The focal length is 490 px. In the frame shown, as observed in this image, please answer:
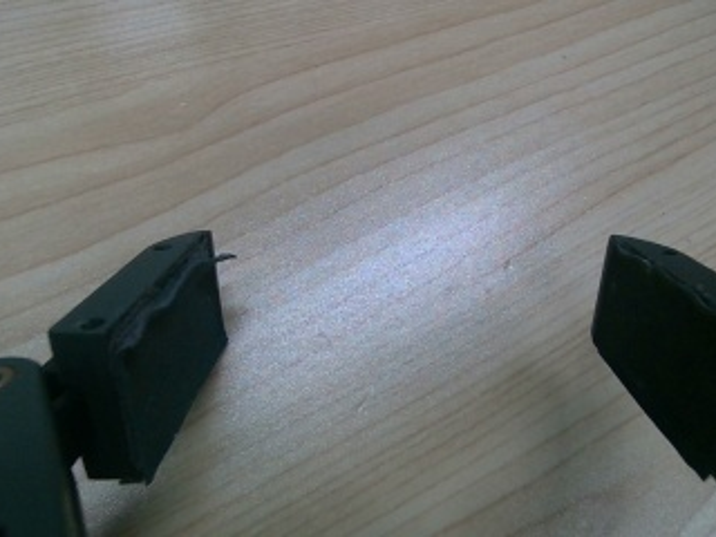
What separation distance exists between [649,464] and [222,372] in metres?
0.09

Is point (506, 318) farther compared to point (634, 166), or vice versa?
point (634, 166)

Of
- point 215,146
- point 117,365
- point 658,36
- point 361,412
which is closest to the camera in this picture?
point 117,365

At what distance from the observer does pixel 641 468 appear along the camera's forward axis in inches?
4.05

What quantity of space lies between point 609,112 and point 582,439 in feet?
0.33

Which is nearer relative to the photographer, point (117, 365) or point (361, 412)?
point (117, 365)

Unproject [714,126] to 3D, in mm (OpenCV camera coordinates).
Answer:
(117, -47, 153)

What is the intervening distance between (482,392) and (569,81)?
0.11 meters

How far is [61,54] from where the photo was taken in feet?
0.42

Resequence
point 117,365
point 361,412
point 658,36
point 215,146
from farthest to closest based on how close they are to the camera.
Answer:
point 658,36, point 215,146, point 361,412, point 117,365

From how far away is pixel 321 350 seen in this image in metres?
0.10

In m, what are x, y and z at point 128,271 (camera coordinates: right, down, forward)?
(-0.036, 0.001, 0.076)

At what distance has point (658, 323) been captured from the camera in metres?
0.08

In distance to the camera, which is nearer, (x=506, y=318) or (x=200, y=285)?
(x=200, y=285)

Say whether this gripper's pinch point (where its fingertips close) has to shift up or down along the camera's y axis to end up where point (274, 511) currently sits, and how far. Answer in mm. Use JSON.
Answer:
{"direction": "down", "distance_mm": 39}

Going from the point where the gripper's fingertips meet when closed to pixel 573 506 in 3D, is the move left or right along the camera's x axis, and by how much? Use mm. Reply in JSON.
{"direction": "right", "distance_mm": 30}

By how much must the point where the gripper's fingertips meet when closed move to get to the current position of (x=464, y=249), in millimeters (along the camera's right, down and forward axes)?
(12, -11, 8)

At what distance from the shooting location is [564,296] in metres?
0.12

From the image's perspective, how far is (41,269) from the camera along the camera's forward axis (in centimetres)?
10.4

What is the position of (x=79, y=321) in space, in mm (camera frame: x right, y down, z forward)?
(-36, 7, 64)

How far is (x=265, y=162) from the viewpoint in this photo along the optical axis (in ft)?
0.40

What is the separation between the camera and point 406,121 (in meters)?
0.14

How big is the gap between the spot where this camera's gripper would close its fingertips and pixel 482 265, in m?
0.02

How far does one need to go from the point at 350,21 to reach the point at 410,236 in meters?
0.08

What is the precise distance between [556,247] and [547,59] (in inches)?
2.77

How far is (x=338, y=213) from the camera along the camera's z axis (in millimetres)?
119
